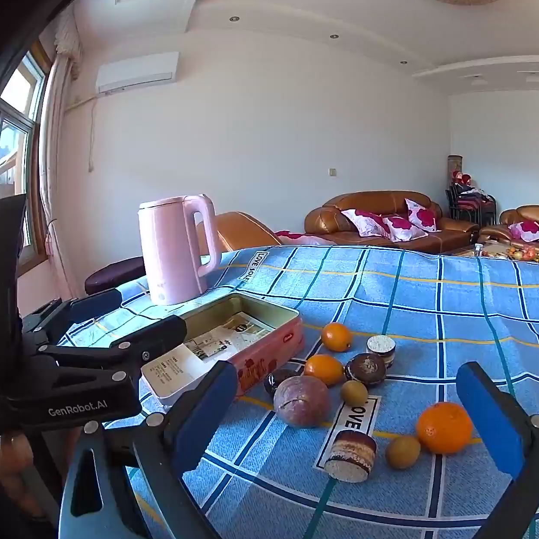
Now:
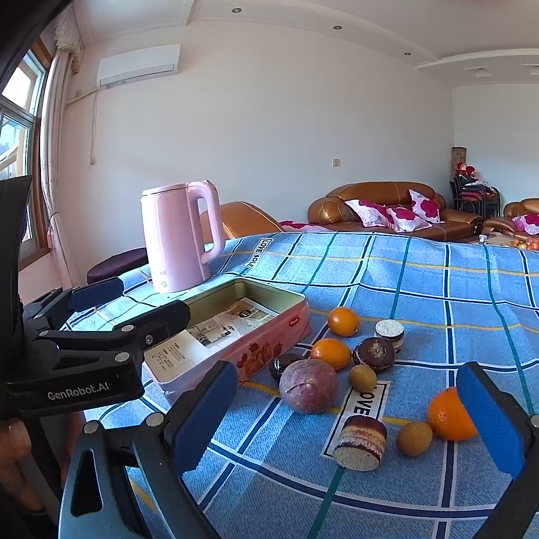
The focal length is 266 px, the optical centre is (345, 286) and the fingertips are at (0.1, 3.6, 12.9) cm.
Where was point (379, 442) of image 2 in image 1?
[368, 456]
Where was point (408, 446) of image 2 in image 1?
[397, 460]
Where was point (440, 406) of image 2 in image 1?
[428, 421]
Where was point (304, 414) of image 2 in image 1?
[297, 428]
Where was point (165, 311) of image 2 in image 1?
[161, 328]
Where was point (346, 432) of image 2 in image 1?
[336, 446]
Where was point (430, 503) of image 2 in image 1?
[417, 514]
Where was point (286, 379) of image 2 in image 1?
[280, 395]
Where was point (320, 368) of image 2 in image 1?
[312, 385]
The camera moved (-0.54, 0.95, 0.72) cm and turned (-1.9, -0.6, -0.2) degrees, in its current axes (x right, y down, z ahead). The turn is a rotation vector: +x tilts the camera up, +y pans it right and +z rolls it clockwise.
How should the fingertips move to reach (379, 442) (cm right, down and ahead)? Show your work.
Match in image 1: (368, 456)
Lens distortion: too large to triangulate
Depth by eye ≈ 15.5 cm
Right of the camera ≈ 2.2 cm
Down from the camera ≈ 10.5 cm
From the fingertips = (right, down, depth) - fingertips = (2.2, 10.5, 15.5) - (0.1, 3.6, 12.9) = (2.1, 6.9, 2.6) cm
Would closing now pinch that exact spot? no
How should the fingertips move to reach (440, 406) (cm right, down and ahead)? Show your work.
Match in image 1: (428, 421)
Lens distortion: large, but it has little effect on this depth
With the camera's turn undone = (428, 421) rotated by (1.9, 0.6, 0.2) degrees = (429, 411)
Parallax in x = 429 - 440 = -11 px
Pixels from centre = 429 - 345 = 84 px
Depth = (focal length · move right - pixels from centre · move ahead) / parallax = (266 · (-0.54) - 84 · 0.72) / (-11) = (-143.64 - 60.48) / (-11) = -204.12 / (-11) = 18.6 cm
Right of the camera ≈ 7.5 cm
Down from the camera ≈ 9.6 cm
From the fingertips = (right, down, depth) - fingertips = (7.5, 9.6, 18.6) - (0.1, 3.6, 12.9) = (7.4, 6.0, 5.7) cm
Would closing now pinch that exact spot? no
